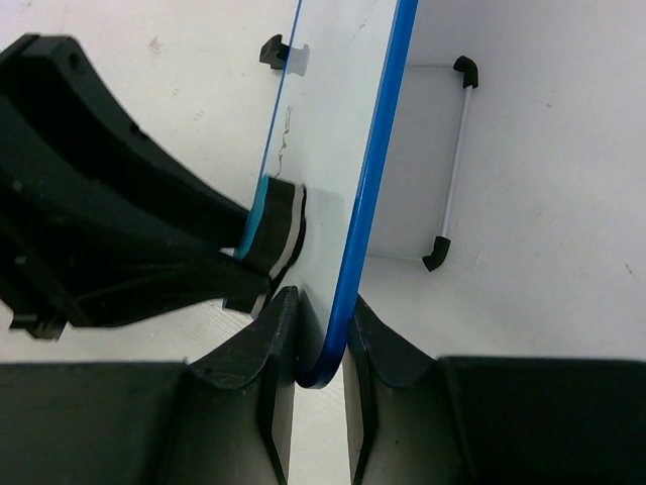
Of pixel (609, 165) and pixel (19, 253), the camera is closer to pixel (19, 253).
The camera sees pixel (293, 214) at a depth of one hundred sixty-two millimetres.
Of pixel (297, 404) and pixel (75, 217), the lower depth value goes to pixel (75, 217).
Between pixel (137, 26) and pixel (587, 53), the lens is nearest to pixel (587, 53).
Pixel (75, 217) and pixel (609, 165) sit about three hundred six millimetres from each other.
